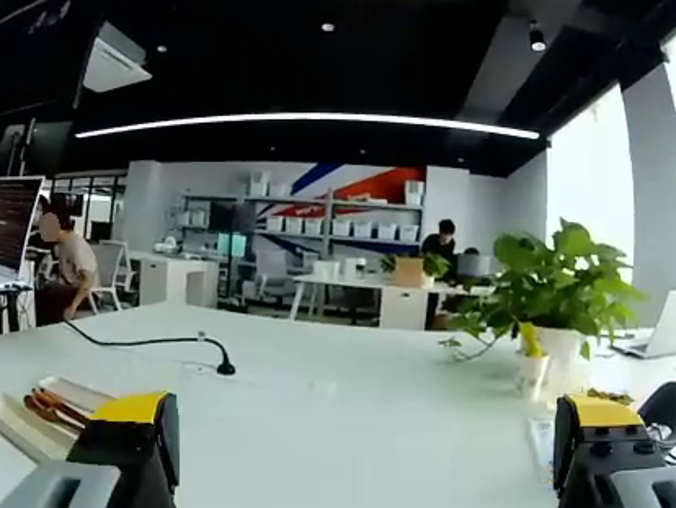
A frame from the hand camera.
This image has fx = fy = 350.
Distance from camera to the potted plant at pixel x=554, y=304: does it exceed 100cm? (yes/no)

No.

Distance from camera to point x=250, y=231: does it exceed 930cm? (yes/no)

No.

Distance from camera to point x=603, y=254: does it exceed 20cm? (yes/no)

Yes.

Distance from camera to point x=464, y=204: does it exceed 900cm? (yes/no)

No.

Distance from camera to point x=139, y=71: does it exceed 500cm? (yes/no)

No.

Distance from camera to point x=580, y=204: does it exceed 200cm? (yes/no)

Yes.

